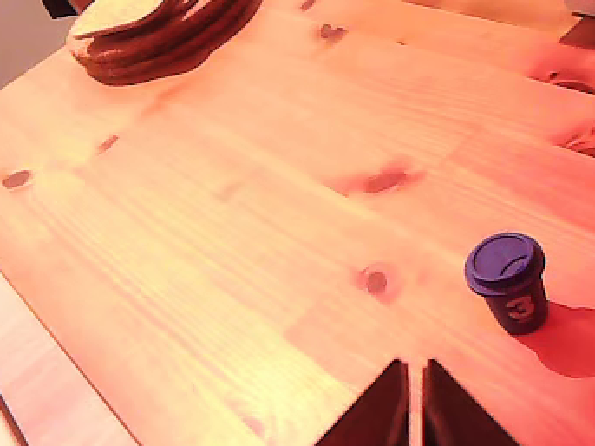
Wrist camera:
[request] Compute the depth of the small blue cup in camera coordinates.
[reply] ~0.347 m
[request] The small blue cup length?
[reply] ~0.048 m
[request] Check whether the small blue cup measures more than 0.072 m from side to side. Answer yes or no.
[reply] no
[request] I'd like the distance from the camera to the worktop.
[reply] ~0.530 m
[request] How far is it from the small blue cup @ (507, 283) over to the worktop @ (271, 198)?
[reply] ~0.231 m
